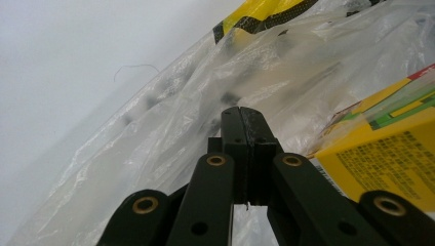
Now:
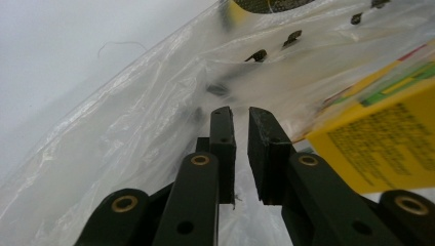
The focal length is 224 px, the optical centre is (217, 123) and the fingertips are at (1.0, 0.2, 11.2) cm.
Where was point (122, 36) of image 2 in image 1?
[136, 59]
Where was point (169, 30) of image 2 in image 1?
[180, 51]
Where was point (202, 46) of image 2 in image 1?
[209, 63]
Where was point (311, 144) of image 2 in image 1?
[319, 162]
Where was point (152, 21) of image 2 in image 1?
[164, 42]
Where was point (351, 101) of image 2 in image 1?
[361, 120]
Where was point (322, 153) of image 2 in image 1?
[331, 171]
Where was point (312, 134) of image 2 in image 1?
[321, 153]
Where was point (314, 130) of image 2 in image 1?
[323, 148]
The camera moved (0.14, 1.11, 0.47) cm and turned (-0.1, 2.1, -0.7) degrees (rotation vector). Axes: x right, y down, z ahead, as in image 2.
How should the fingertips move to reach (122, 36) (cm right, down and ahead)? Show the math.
Same point in image 1: (136, 59)
Lens distortion: small
Without the rotation = (136, 59) rotated by (0.1, -2.1, 0.7) degrees = (127, 57)
Shift in y = 57 − 36 = 21 px
Pixels from centre = 57 − 123 = -66 px
Depth = (focal length × move down − pixels from centre × move ahead) ÷ shift = (224 × 1.11 − (-66) × 0.47) ÷ 21 = (248.64 − (-31.02)) ÷ 21 = 279.66 ÷ 21 = 13.3 cm
Right of the camera = (x − centre x) × depth ÷ focal length = (122 − 217) × 13.3 ÷ 224 = -5.6 cm
Down from the camera = (y − centre y) × depth ÷ focal length = (36 − 123) × 13.3 ÷ 224 = -5.2 cm
From the fingertips = (right, down, depth) − fingertips = (-5.6, -5.2, 13.3) − (1.0, 0.2, 11.2) = (-6.6, -5.4, 2.1) cm
Between the fingers? no
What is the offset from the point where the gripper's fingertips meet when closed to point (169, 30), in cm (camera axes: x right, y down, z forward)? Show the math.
Same point in image 1: (180, 51)
Lens distortion: small
Without the rotation = (180, 51) rotated by (0.1, -2.1, 0.7) degrees = (172, 50)
Shift in y = 50 − 30 = 20 px
Pixels from centre = 50 − 123 = -73 px
Depth = (focal length × move down − pixels from centre × move ahead) ÷ shift = (224 × 1.11 − (-73) × 0.47) ÷ 20 = (248.64 − (-34.31)) ÷ 20 = 282.95 ÷ 20 = 14.1 cm
Right of the camera = (x − centre x) × depth ÷ focal length = (169 − 217) × 14.1 ÷ 224 = -3.0 cm
Down from the camera = (y − centre y) × depth ÷ focal length = (30 − 123) × 14.1 ÷ 224 = -5.9 cm
From the fingertips = (right, down, depth) − fingertips = (-3.0, -5.9, 14.1) − (1.0, 0.2, 11.2) = (-4.0, -6.1, 2.9) cm
Between the fingers? no
